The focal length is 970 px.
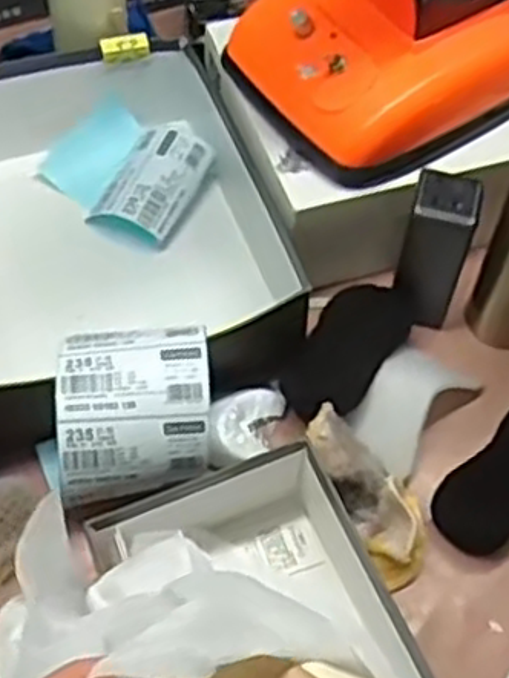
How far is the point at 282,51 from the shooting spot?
740mm

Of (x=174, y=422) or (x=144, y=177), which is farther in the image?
(x=144, y=177)

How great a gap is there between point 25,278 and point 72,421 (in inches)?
8.58

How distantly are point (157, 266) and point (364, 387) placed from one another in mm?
215

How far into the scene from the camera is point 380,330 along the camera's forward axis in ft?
2.475

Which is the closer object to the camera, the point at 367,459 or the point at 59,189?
the point at 367,459

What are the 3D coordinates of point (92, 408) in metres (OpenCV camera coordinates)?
(-0.107, 0.046, 0.645)

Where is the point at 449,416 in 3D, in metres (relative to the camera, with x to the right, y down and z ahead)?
(0.153, 0.061, 0.753)

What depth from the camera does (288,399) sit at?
75.1 centimetres

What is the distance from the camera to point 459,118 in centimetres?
75.0

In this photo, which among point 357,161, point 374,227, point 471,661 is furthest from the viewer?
point 374,227

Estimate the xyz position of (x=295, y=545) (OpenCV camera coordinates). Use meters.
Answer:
(0.029, 0.147, 0.688)

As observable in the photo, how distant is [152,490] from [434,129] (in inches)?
13.39

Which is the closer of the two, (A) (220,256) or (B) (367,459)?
(B) (367,459)

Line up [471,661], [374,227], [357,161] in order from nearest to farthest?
[471,661], [357,161], [374,227]

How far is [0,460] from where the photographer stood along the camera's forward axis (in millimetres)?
806

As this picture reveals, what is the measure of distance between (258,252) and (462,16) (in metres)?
0.253

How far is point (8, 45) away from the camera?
0.927 m

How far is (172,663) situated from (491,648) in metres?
0.374

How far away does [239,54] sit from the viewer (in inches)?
30.36

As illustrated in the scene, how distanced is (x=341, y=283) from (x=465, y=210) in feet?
0.482

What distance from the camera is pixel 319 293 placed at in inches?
31.98

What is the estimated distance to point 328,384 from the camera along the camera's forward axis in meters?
0.745
